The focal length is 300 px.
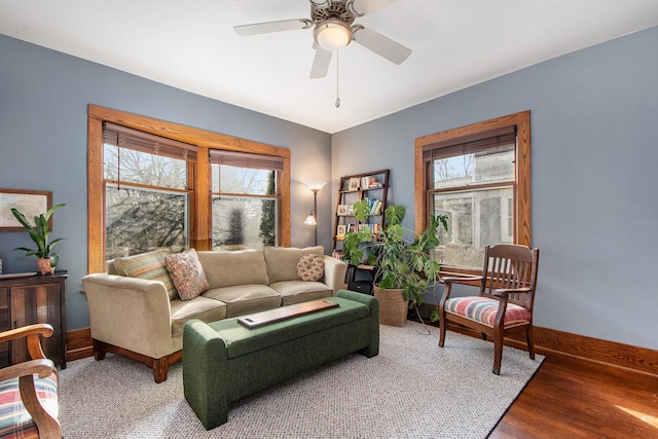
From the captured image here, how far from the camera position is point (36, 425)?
3.58 ft

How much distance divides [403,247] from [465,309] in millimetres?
1215

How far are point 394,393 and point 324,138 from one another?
12.9ft

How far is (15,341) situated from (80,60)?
8.13 feet

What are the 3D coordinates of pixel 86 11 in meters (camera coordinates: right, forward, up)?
(-1.78, 2.23, 1.53)

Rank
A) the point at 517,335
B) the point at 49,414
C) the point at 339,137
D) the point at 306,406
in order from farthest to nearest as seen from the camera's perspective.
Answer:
1. the point at 339,137
2. the point at 517,335
3. the point at 306,406
4. the point at 49,414

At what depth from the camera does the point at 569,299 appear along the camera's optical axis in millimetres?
2764

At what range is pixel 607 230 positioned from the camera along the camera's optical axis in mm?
2576

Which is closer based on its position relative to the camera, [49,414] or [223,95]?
[49,414]

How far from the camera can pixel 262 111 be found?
423 cm

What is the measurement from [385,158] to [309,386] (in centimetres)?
312

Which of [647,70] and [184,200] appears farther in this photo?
[184,200]

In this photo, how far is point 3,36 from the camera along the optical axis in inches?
98.4

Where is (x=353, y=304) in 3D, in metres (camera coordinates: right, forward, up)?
(0.22, 2.73, -0.77)

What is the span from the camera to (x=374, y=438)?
171cm

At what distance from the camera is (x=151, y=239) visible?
3455 millimetres

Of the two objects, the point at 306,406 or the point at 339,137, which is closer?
the point at 306,406

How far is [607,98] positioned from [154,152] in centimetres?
444

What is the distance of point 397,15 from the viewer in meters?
2.26

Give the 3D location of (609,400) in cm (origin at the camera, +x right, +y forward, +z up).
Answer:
(196, 212, -127)

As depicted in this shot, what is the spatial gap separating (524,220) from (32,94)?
467 cm

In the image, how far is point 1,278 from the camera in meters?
2.26

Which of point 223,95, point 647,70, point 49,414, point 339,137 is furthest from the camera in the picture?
point 339,137
